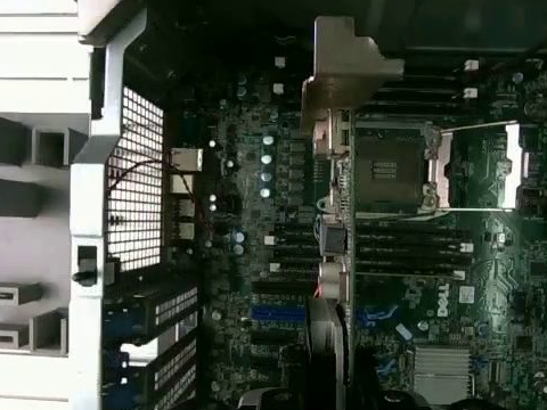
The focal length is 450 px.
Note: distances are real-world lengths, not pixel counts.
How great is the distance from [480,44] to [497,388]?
10.34 inches

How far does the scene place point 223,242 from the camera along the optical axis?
0.363 meters

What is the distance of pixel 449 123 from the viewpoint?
341mm

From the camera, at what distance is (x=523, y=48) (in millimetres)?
327

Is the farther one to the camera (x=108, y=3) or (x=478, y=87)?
(x=478, y=87)

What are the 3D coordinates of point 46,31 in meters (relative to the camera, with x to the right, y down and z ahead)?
(-0.197, -0.151, 0.411)

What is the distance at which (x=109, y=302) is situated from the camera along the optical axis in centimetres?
25.3

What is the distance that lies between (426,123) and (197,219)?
0.193 m

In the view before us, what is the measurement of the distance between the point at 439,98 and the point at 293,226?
14.9cm

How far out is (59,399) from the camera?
1.300ft

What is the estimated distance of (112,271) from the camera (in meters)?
0.232

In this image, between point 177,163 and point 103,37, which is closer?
point 103,37

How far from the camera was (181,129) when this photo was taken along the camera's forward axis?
1.181 ft

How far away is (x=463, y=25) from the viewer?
30.0 centimetres

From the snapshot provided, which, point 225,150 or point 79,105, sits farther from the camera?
point 79,105

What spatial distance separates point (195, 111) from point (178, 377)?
204 mm

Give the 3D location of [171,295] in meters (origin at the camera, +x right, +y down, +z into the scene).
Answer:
(-0.067, 0.060, 0.296)
